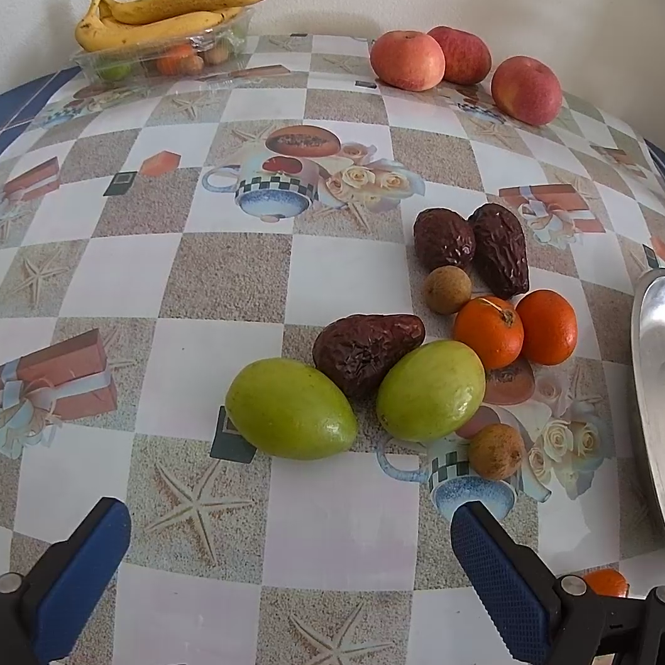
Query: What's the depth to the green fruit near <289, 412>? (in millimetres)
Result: 140 millimetres.
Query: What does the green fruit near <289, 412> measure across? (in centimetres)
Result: 3.7 centimetres.
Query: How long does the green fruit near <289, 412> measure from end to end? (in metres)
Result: 0.052 metres.
